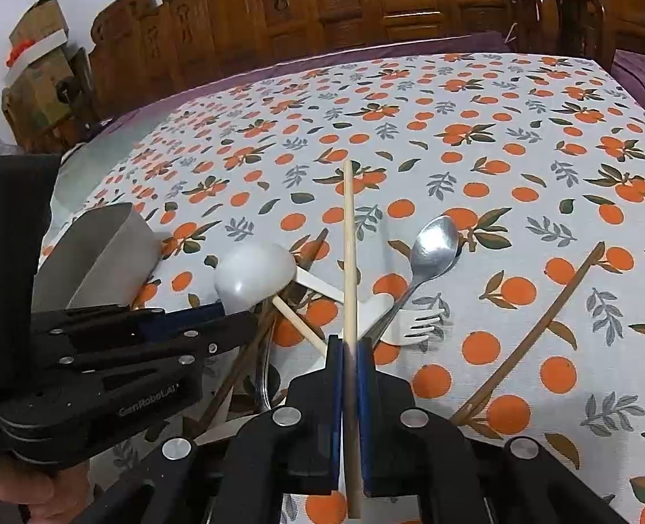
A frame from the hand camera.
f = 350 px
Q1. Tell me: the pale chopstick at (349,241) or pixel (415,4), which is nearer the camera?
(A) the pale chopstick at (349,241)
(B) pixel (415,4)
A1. A

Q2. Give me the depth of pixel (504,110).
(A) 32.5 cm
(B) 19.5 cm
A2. A

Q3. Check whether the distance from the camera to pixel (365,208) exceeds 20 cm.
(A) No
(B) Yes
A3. B

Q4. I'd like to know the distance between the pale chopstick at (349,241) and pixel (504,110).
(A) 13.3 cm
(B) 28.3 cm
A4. B

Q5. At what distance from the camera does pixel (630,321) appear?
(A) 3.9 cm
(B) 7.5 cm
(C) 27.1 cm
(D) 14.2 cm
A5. D

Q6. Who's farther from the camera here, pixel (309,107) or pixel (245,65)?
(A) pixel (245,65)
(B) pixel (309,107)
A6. A

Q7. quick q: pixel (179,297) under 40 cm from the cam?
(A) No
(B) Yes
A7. B

